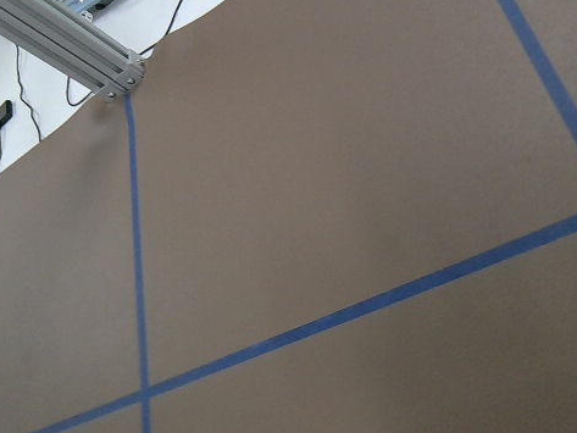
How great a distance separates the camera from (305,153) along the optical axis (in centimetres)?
46.8

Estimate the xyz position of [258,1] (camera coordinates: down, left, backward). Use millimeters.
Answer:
(-219, 31, -570)

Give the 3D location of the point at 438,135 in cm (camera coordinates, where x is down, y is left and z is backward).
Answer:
(-5.9, -10.9, -41.4)

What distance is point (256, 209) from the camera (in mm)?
471

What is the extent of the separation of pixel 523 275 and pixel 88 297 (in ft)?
1.252

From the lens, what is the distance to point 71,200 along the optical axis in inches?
23.62

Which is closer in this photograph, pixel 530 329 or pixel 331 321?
pixel 530 329

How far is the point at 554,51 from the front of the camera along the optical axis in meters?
0.395

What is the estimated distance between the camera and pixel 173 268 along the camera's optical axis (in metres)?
0.491

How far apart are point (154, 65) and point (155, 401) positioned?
365 mm

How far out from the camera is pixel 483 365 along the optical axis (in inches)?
13.51

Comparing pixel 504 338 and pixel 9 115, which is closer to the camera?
pixel 504 338

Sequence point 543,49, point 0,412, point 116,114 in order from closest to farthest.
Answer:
point 543,49 → point 0,412 → point 116,114

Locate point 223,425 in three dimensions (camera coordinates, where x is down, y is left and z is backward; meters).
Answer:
(0.152, 0.047, -0.411)

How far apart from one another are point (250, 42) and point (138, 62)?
15.1 cm

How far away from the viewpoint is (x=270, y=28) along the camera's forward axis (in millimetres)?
546

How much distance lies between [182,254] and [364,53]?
233mm

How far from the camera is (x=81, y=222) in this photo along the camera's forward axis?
1.894ft

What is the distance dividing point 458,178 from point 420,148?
0.039m

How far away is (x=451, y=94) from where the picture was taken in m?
0.422

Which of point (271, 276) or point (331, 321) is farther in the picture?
point (271, 276)

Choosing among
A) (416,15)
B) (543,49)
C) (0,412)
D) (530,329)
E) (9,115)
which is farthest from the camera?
(9,115)

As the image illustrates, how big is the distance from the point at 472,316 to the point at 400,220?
3.28 inches
